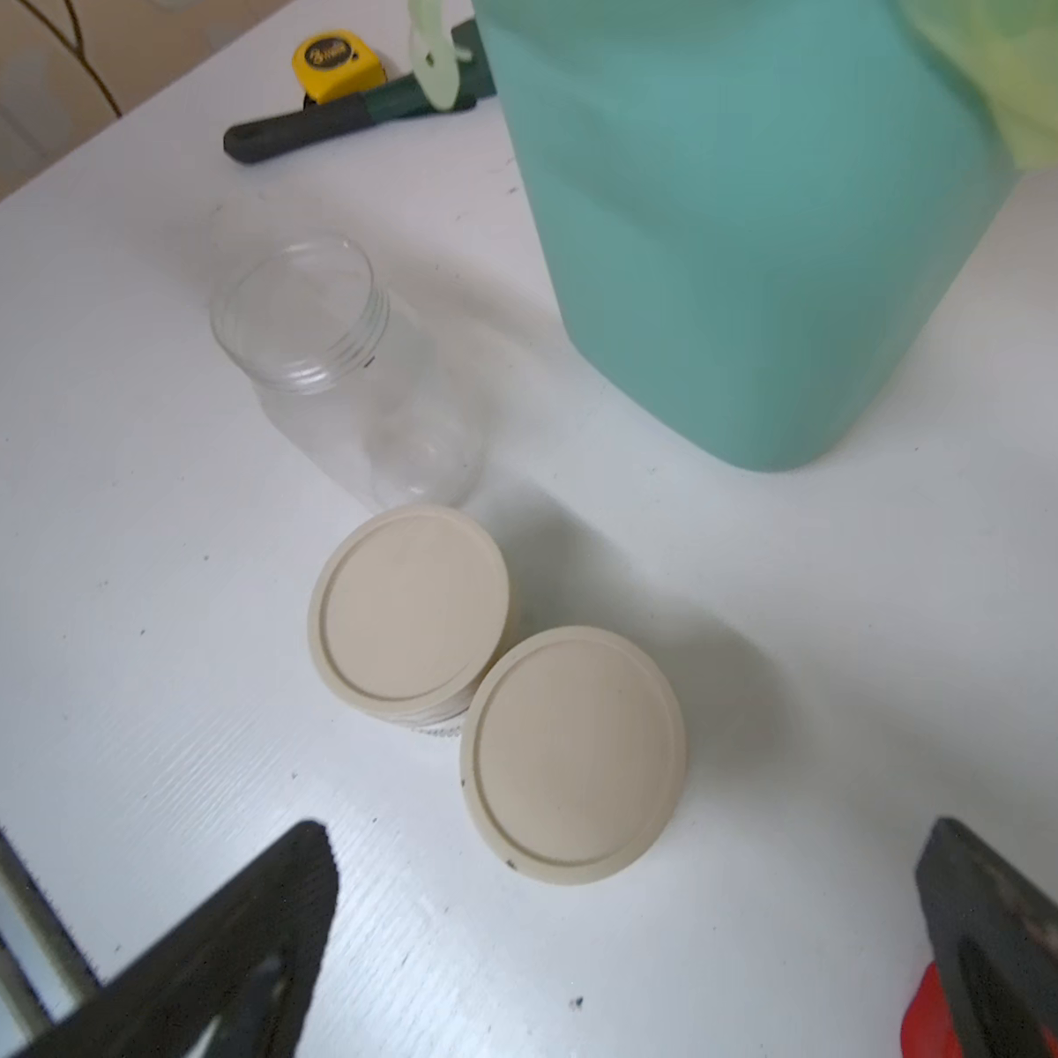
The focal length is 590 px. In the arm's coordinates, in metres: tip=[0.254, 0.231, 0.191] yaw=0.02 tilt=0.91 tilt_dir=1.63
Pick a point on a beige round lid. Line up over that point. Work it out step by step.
Beige round lid: at (571, 729)
Going straight down, the gripper lands at: (638, 837)
Gap right in the picture ≈ -0.023 m
Gap up in the picture ≈ 0.031 m
Picture right, in the arm's axes = (cos(yaw), sin(yaw)) = (cos(0.02), sin(0.02)) = (1.000, 0.020)
Picture up, in the arm's axes = (-sin(yaw), cos(yaw)) = (-0.020, 1.000)
Move = gap right × picture right + gap up × picture up = -0.023 × (1.000, 0.020) + 0.031 × (-0.020, 1.000) = (-0.024, 0.031) m
Goal = tip + move = (0.254, 0.231) + (-0.024, 0.031) = (0.230, 0.262) m
Length of the move = √((-0.024)² + 0.031²) = 0.039 m
Lined up before moving (within 0.02 m)? 0.039 ≥ 0.02, so no
